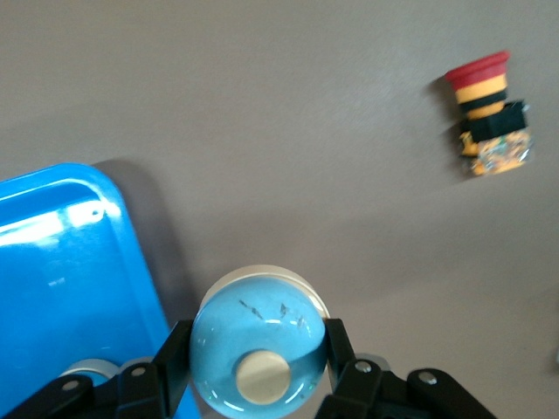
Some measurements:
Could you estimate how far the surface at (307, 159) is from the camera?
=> 0.257 meters
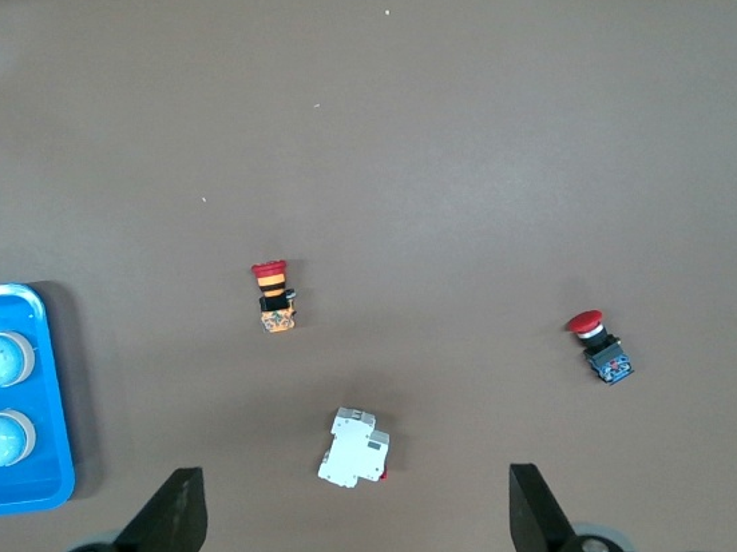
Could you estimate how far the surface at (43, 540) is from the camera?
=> 0.640 meters
